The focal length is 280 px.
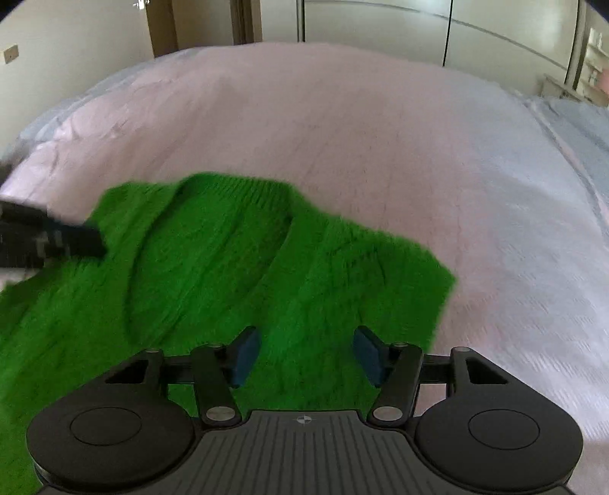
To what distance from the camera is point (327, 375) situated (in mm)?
133

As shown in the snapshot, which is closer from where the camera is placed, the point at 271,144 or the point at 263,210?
the point at 263,210

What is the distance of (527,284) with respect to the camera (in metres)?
0.150

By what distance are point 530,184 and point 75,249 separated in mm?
413

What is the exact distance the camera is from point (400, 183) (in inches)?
8.36

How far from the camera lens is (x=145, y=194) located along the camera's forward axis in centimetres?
21.6

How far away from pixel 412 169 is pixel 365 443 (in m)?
0.232

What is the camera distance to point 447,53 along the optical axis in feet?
3.434

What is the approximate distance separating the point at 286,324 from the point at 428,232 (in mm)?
116

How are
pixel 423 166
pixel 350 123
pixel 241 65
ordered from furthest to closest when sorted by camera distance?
pixel 241 65 → pixel 350 123 → pixel 423 166

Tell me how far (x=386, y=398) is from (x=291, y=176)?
0.192m

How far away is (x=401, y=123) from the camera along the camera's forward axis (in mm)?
282

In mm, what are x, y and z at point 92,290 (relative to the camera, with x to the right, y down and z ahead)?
(-155, 20, 162)

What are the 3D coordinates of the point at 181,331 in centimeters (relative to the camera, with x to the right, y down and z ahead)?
(-6.4, 3.6, 13.4)

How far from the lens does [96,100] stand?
1.560ft

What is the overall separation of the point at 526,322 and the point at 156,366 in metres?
0.200

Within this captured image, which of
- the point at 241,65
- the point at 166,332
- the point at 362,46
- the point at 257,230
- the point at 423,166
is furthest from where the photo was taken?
the point at 362,46

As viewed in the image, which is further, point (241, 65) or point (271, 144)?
point (241, 65)

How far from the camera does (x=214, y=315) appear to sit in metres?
0.139

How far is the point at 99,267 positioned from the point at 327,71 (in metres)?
0.474

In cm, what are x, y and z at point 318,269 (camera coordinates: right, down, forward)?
(0.9, 0.3, 16.3)

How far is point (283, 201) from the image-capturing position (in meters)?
0.197

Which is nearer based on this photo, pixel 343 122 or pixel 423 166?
pixel 423 166
